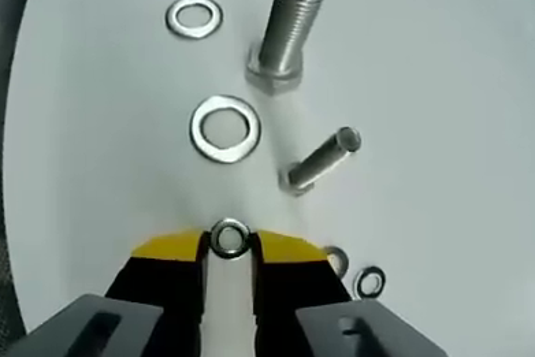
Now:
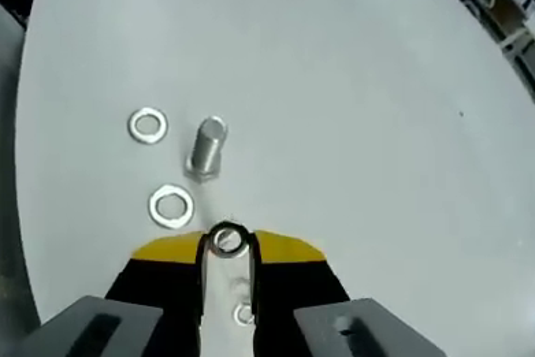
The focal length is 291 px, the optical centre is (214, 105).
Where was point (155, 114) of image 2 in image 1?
[204, 3]
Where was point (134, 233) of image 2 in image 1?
[169, 169]
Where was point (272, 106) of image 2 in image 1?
[360, 8]
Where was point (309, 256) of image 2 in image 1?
on the gripper
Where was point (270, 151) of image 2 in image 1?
[363, 60]
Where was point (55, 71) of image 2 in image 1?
out of view
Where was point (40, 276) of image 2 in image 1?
[22, 230]
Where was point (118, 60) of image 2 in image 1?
out of view
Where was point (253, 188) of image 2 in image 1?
[346, 107]
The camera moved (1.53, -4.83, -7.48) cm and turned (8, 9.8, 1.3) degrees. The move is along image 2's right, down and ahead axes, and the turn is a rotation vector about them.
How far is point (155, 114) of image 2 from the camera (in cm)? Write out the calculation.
In image 1: (204, 3)
Lens distortion: small
Without the rotation = (204, 3) rotated by (-8, -9.8, -1.3) degrees = (153, 46)
Parallax in y = 46 - 114 = -68 px
Pixels from centre = 46 - 105 = -59 px
Depth = (focal length * move down - pixels from centre * move ahead) / parallax = (291 * (-4.83) - (-59) * (-7.48)) / (-68) = (-1405.53 - 441.32) / (-68) = -1846.85 / (-68) = 27.2 cm
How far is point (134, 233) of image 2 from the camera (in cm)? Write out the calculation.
In image 1: (169, 169)
Lens distortion: too large to triangulate
Estimated depth: about 20.3 cm
